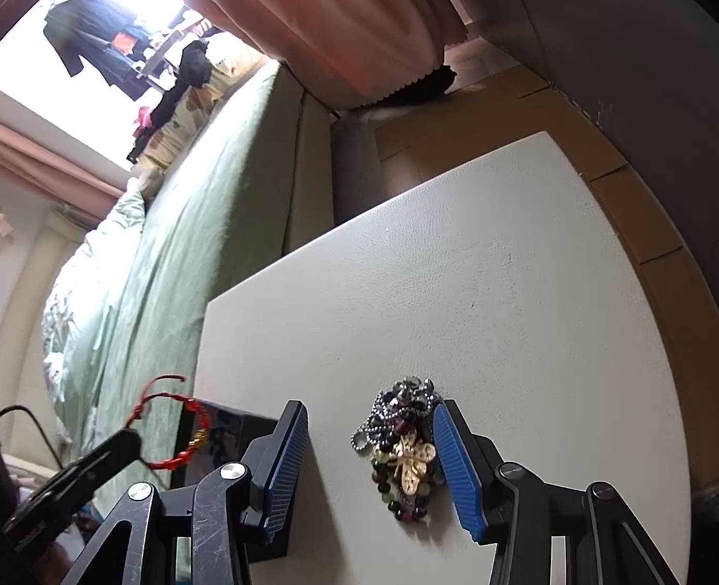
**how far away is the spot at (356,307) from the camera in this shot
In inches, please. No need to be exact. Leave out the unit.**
10

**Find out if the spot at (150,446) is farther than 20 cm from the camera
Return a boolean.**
true

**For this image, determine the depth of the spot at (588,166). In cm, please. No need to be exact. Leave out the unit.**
61

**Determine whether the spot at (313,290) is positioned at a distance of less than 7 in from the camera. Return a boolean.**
false

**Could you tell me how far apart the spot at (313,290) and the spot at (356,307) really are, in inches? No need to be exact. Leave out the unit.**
2

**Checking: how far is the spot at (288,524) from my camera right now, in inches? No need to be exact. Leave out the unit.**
8

